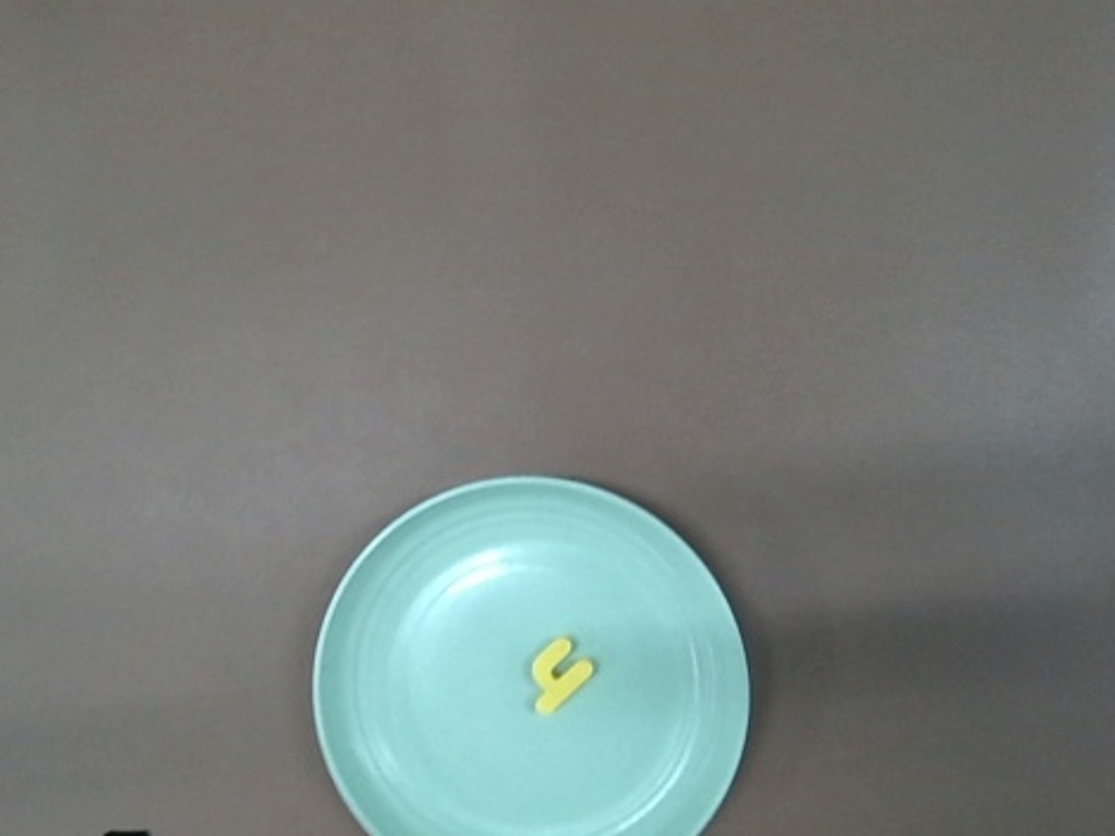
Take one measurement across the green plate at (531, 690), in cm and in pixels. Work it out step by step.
Real size ≈ 20.1 cm
Opposite edges: (311, 692), (749, 692)
Size in the image = 749 − 311 = 438 px
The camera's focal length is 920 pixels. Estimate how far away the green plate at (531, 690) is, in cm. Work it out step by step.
Depth = focal length × real size ÷ size in the image = 920 × 20.1 ÷ 438 = 42.2 cm
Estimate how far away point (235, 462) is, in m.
0.454
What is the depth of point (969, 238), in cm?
40.7
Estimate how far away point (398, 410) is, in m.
0.443
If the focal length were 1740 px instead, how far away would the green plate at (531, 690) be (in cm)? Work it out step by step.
Depth = focal length × real size ÷ size in the image = 1740 × 20.1 ÷ 438 = 79.8 cm
